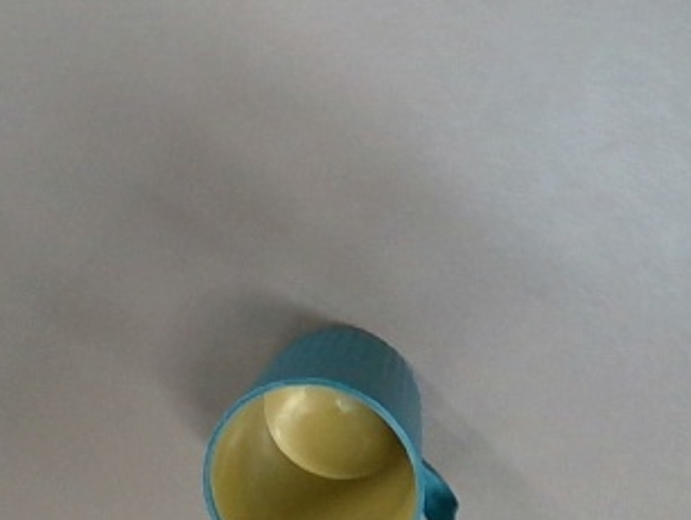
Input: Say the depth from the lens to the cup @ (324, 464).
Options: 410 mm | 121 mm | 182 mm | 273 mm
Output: 410 mm
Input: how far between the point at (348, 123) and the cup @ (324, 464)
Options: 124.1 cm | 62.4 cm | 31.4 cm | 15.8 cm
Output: 15.8 cm
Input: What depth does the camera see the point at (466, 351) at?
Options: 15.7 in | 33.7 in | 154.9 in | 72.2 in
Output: 15.7 in
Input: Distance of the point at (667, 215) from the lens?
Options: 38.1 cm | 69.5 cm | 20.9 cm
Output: 38.1 cm
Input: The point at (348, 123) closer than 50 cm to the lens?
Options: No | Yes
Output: Yes
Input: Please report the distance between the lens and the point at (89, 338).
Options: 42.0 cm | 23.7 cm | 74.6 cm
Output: 42.0 cm
